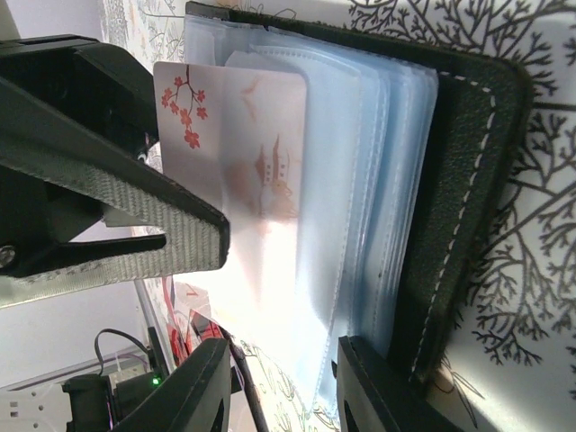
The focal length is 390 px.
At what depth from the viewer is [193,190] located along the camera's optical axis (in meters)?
0.12

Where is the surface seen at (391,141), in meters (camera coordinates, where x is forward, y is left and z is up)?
(0.069, -0.018, 0.013)

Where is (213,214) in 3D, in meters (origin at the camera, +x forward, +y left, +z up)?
(0.096, 0.018, 0.000)

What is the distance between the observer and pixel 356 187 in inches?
3.06

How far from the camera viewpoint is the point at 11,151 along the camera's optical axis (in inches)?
3.36

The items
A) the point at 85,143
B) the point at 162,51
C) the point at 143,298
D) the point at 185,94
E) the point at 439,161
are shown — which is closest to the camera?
the point at 439,161

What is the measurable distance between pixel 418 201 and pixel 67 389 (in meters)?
0.53

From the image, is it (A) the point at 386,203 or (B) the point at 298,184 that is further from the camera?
(B) the point at 298,184

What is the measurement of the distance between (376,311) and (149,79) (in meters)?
0.11

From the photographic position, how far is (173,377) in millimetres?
70

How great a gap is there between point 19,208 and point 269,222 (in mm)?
70

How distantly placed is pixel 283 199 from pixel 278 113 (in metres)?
0.02

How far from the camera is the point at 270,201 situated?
108 mm

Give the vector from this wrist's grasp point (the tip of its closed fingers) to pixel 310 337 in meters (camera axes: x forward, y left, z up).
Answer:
(0.011, -0.006, 0.001)

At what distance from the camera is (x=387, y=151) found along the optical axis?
0.07m

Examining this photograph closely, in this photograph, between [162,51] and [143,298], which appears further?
[143,298]

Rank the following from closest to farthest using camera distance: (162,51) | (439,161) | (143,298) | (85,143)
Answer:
(439,161) → (85,143) → (162,51) → (143,298)

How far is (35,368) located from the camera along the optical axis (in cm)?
76.5

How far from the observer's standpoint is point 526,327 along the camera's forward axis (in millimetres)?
61

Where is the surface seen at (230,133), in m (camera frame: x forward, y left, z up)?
(0.111, 0.016, 0.024)

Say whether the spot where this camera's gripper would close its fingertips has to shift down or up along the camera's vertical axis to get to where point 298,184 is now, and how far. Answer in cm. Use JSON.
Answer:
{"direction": "up", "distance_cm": 4.3}

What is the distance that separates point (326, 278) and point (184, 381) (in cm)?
4.0

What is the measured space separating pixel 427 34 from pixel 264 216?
0.206ft

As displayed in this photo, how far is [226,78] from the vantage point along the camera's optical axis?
105 millimetres

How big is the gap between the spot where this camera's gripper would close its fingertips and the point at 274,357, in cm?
3.7

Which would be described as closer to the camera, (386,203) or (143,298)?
(386,203)

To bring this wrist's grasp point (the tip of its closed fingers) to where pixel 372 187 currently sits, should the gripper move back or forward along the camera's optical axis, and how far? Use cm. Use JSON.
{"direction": "back", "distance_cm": 2.0}
